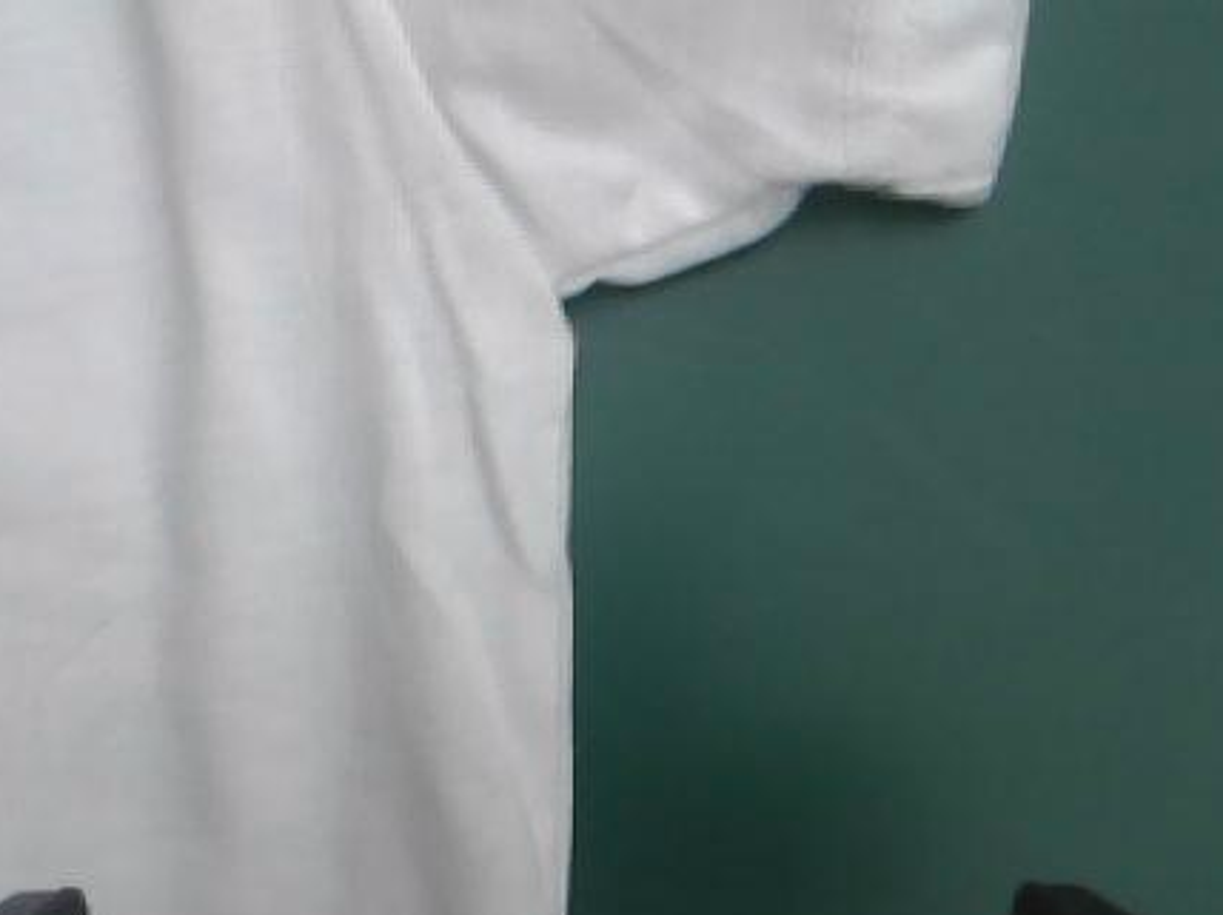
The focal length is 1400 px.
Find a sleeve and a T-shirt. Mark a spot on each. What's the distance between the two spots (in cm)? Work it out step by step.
Sleeve: pixel (651, 135), depth: about 19.4 cm
T-shirt: pixel (92, 357), depth: about 19.6 cm
Difference in the image plane: about 8.3 cm
Depth difference = 19.6 - 19.4 = 0.2 cm
Straight-line distance = sqrt(difference in the image plane^2 + depth difference^2) = sqrt(8.3^2 + 0.2^2) = 8.3 cm
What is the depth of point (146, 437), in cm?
19.5
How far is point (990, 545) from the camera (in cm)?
19.4
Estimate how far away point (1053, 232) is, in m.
0.19
